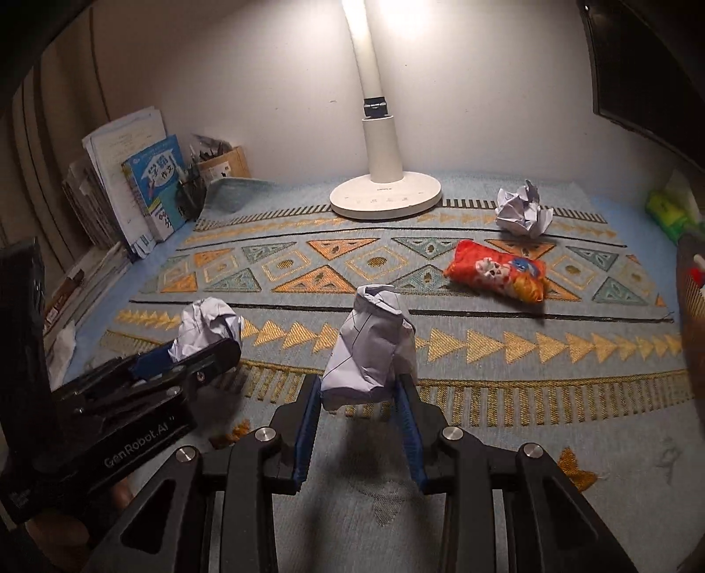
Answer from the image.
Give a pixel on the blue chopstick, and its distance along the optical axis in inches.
This photo doesn't show any blue chopstick.
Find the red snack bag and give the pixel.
[496, 271]
